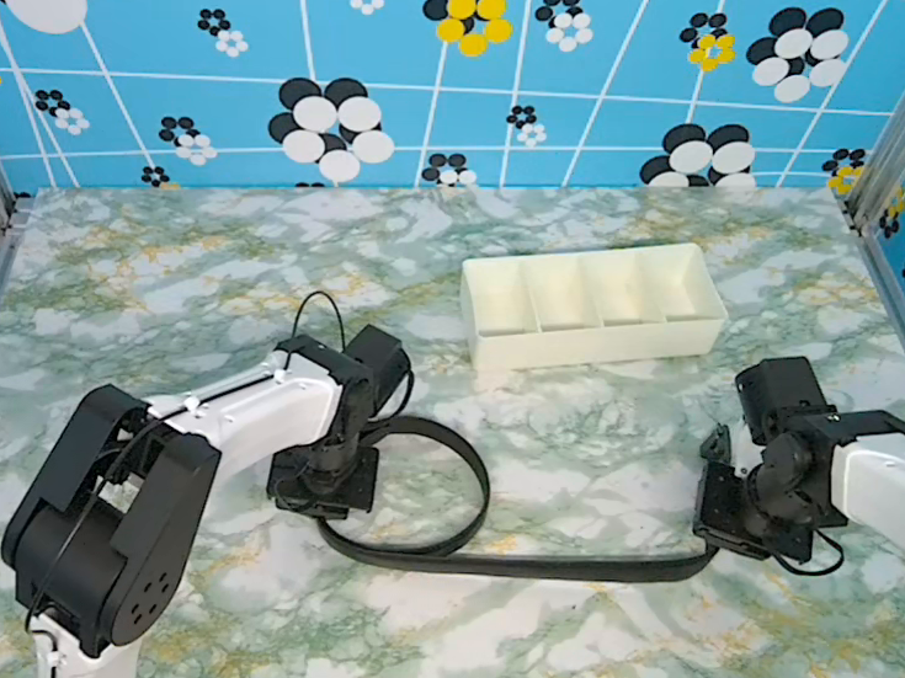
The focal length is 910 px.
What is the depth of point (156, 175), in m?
1.244
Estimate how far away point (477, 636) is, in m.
0.871
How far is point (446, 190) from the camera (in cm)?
125.9
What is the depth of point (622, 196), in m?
1.242
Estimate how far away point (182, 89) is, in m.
1.133
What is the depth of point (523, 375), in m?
1.061
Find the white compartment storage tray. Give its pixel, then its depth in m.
(607, 304), 1.119 m
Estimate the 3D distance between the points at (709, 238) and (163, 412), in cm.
86.6
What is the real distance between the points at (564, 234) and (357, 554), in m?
0.519
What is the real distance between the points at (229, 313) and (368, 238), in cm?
21.2
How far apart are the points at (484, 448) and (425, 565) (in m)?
0.145
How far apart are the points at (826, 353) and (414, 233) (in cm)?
52.3
